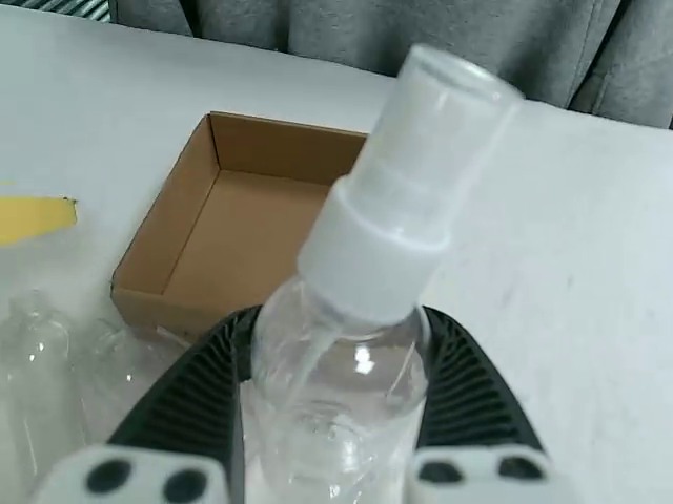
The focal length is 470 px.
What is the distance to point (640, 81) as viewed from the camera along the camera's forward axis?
45.4 centimetres

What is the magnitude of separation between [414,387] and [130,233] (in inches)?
11.17

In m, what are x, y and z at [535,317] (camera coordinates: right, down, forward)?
(0.126, 0.043, 0.313)

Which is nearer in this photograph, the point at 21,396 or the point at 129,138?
the point at 21,396

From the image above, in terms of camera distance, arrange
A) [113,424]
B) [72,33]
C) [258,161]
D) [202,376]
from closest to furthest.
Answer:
[202,376]
[113,424]
[258,161]
[72,33]

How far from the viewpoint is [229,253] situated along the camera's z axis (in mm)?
330

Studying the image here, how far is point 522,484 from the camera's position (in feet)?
0.236

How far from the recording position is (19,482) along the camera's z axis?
236 mm

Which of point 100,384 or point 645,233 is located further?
point 645,233

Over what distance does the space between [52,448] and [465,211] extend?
0.311 metres

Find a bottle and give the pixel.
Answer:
[338, 395]

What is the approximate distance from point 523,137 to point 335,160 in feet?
0.638

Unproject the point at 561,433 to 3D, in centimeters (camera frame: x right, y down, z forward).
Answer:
(12.1, 10.1, 26.7)

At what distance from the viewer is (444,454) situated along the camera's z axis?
0.256ft

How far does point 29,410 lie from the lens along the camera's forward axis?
257 millimetres

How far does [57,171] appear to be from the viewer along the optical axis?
0.369m

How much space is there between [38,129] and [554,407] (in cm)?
43.9

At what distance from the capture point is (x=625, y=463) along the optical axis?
25.8 cm
